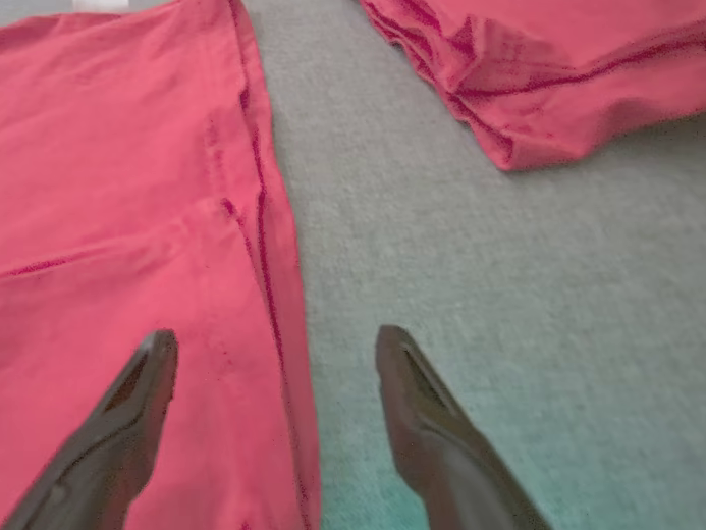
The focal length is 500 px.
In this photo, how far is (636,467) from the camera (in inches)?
4.59

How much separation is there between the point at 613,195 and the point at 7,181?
0.652 feet

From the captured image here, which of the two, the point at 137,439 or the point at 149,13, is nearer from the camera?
the point at 137,439

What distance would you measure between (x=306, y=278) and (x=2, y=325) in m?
0.087

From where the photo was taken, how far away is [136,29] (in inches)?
8.39

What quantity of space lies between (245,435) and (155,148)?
0.354 ft

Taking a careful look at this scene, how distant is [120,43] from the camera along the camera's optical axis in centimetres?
20.9

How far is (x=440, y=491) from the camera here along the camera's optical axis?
0.073 m

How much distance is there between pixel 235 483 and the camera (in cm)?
10.6

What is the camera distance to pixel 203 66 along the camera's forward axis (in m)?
0.194

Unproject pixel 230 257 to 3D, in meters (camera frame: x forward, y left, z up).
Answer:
(0.136, 0.034, 0.002)

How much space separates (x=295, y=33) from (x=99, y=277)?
0.145 metres

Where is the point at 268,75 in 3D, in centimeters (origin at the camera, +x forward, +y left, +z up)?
(20.2, 3.4, 7.5)

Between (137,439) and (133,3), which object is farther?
(133,3)

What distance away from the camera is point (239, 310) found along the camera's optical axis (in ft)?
0.412

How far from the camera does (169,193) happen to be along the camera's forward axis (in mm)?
155

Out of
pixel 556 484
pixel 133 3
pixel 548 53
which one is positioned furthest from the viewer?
pixel 133 3

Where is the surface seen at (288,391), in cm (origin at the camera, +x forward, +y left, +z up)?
(11.8, 1.5, -3.0)

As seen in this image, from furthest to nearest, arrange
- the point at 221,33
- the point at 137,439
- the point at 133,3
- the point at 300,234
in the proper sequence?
1. the point at 133,3
2. the point at 221,33
3. the point at 300,234
4. the point at 137,439

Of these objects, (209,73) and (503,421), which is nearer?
(503,421)

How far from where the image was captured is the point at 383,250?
0.149 m

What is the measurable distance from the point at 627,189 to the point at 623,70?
0.037m

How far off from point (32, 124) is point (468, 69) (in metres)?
0.158
